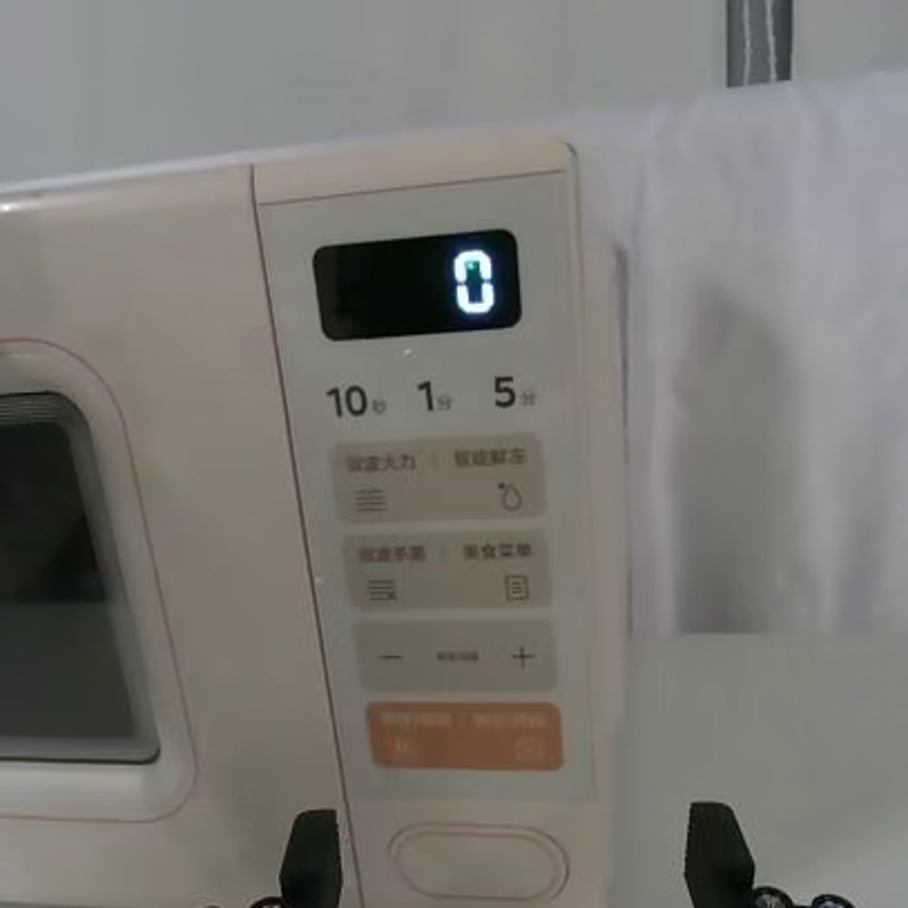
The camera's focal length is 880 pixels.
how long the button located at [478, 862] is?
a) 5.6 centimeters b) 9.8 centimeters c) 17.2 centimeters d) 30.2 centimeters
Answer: a)
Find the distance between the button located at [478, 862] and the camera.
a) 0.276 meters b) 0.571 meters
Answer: a)
